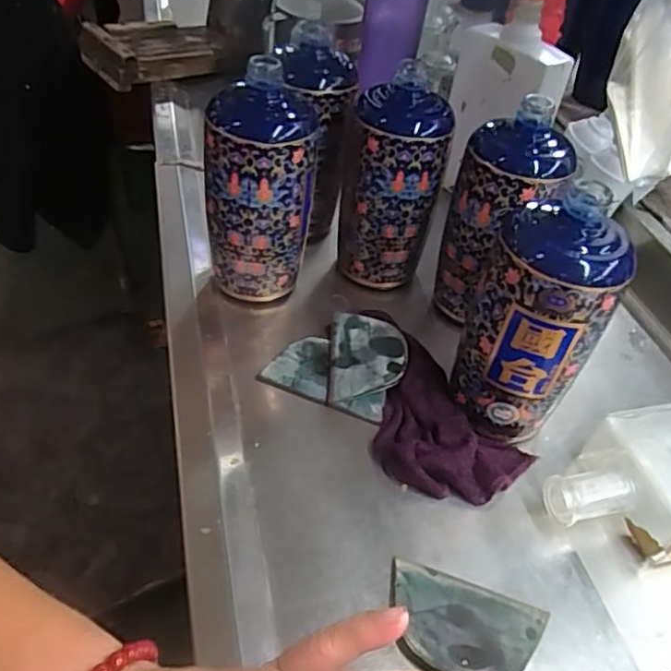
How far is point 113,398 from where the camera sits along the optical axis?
1.145 meters

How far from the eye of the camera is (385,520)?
0.397m

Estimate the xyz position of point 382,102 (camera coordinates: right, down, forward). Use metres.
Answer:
(0.038, -0.185, 0.485)

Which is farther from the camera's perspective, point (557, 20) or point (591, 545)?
point (557, 20)

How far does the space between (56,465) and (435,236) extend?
0.832 metres

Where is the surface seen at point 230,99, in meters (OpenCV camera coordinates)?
(-0.075, -0.169, 0.440)

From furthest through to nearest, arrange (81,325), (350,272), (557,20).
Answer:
(81,325)
(557,20)
(350,272)

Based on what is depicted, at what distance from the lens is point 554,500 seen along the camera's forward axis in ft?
1.303

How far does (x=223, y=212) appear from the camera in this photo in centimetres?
46.9

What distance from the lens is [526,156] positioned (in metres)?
0.447

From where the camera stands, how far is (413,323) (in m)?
0.585

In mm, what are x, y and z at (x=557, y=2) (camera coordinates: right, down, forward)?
(229, -344, 624)

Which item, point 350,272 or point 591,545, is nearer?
point 591,545

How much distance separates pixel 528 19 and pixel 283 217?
0.319m

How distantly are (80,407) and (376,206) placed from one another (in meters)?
0.842

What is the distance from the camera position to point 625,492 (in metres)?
0.397

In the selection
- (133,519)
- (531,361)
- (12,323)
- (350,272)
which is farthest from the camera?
(12,323)

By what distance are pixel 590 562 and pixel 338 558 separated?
0.170 metres

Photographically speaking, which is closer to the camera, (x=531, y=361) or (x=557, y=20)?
(x=531, y=361)

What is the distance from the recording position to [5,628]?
0.265 m

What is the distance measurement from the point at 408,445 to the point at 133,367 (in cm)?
87.1

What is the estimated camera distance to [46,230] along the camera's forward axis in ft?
5.052

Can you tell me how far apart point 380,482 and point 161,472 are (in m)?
0.734
